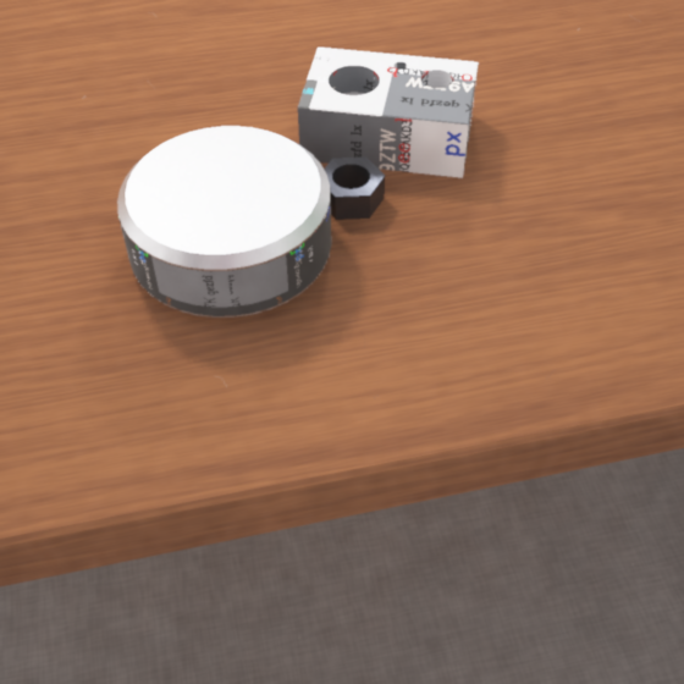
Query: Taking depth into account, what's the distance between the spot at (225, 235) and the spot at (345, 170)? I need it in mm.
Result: 85
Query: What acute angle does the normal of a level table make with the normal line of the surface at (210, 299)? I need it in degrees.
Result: 90
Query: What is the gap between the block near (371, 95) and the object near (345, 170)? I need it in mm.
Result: 9
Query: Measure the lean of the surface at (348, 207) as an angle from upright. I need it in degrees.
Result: 0
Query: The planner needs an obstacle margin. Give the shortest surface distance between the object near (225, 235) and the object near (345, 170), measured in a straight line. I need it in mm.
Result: 4
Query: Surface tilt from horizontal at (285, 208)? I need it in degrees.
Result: 0
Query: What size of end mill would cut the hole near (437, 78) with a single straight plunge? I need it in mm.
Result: 15
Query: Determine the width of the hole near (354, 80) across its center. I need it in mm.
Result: 24
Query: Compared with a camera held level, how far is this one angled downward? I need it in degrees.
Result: 50
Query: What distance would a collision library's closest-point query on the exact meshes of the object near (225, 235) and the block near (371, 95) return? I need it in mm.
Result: 22
